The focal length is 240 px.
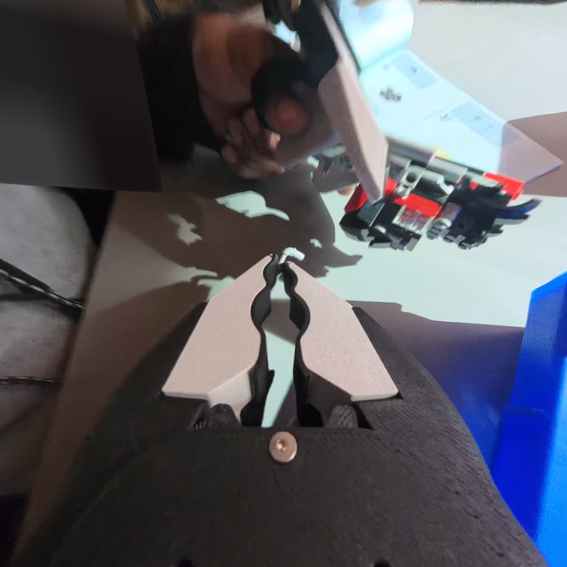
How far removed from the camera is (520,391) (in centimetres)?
10.7

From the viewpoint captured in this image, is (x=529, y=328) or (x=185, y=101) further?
(x=185, y=101)

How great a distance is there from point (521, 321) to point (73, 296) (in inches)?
14.21

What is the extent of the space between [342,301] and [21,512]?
0.941ft

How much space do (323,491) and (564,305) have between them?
12.9cm

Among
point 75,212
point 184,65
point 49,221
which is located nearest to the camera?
point 184,65

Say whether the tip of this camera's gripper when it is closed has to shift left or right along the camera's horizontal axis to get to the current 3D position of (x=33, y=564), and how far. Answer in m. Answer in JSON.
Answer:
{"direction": "left", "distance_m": 0.039}

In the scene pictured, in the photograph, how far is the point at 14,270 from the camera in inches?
7.54

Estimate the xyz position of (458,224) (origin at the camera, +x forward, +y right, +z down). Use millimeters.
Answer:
(119, 88, -29)

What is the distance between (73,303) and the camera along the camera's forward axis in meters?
0.23

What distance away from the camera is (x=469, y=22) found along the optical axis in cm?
24.5

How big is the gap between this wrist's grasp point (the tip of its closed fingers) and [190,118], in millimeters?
162

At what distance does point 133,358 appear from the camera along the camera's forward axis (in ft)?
0.66

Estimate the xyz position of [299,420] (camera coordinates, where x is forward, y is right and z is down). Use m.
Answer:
(0.153, 0.010, 0.088)

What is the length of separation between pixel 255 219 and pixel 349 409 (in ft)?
0.62

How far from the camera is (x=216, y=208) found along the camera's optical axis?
0.782 ft

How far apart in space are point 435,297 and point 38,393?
1.034 feet

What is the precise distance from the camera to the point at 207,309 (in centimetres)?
9.3

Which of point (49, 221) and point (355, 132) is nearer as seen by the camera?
point (355, 132)

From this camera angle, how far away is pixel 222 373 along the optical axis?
0.228 ft

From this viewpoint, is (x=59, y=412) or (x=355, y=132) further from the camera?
(x=59, y=412)

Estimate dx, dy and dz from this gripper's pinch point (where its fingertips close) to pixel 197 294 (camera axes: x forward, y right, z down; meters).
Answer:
(0.054, -0.073, 0.025)

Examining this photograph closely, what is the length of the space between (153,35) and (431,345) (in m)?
0.30

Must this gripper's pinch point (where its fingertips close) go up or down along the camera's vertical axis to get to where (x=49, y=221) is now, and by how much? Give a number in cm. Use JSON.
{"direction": "up", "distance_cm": 4.5}

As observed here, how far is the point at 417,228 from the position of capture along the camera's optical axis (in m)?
0.12

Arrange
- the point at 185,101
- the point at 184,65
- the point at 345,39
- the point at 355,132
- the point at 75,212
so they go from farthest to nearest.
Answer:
the point at 75,212 → the point at 185,101 → the point at 184,65 → the point at 345,39 → the point at 355,132

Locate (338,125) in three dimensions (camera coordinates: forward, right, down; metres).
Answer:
(0.116, 0.027, -0.077)
